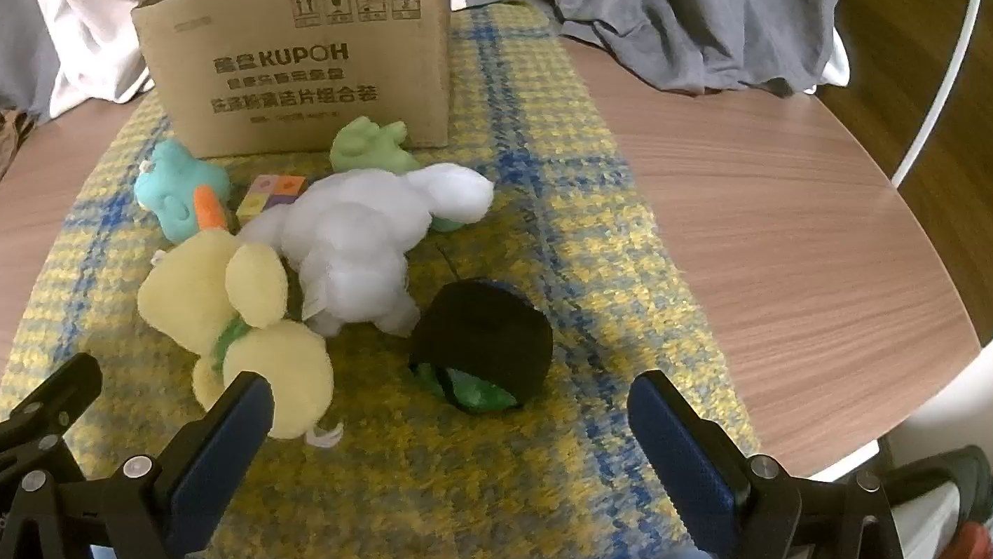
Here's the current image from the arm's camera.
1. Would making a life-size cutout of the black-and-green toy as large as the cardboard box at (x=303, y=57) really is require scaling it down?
no
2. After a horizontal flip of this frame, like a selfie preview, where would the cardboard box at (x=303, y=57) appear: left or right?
right
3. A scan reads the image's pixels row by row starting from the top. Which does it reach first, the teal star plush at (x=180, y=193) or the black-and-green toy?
the teal star plush
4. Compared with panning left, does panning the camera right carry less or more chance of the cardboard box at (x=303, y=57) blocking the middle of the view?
less
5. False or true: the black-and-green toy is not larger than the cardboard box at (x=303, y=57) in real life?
true
